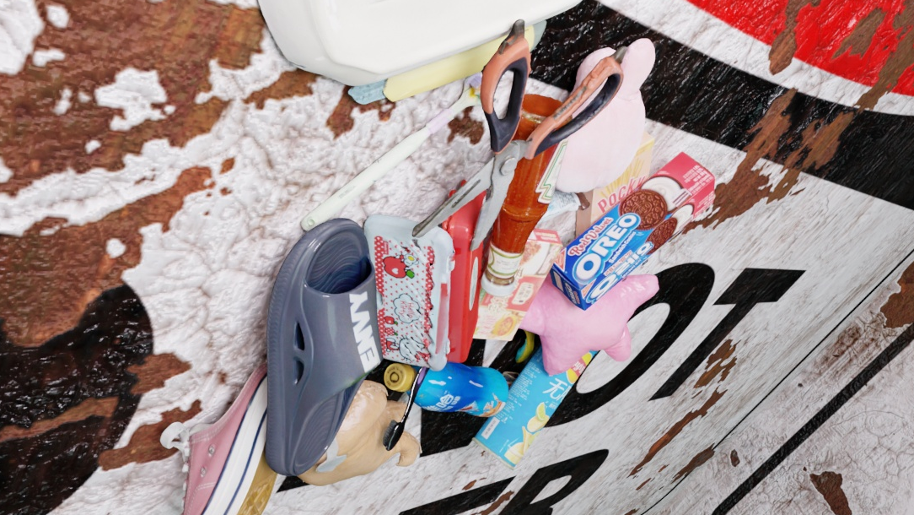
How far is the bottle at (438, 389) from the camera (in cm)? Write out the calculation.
Edges: (383, 380), (508, 394)
Real span across the line of sight ≈ 15.1 cm
Apparent span = √((508 - 383)² + (394 - 380)²) = 126 px
Focal length ≈ 770 px
Depth = focal length × real span / apparent span = 770 × 15.1 / 126 = 92.3 cm
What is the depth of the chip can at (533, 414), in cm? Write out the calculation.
Edges: (594, 351), (510, 468)
Real span across the line of sight ≈ 19.4 cm
Apparent span = √((594 - 510)² + (468 - 351)²) = 144 px
Depth = focal length × real span / apparent span = 770 × 19.4 / 144 = 103.7 cm
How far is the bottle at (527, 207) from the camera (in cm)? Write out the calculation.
Edges: (549, 97), (502, 296)
Real span across the line of sight ≈ 19.1 cm
Apparent span = √((549 - 502)² + (296 - 97)²) = 204 px
Depth = focal length × real span / apparent span = 770 × 19.1 / 204 = 72.1 cm
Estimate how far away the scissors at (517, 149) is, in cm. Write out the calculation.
Edges: (413, 236), (624, 48)
Real span across the line of sight ≈ 22.5 cm
Apparent span = √((624 - 413)² + (236 - 48)²) = 283 px
Depth = focal length × real span / apparent span = 770 × 22.5 / 283 = 61.2 cm
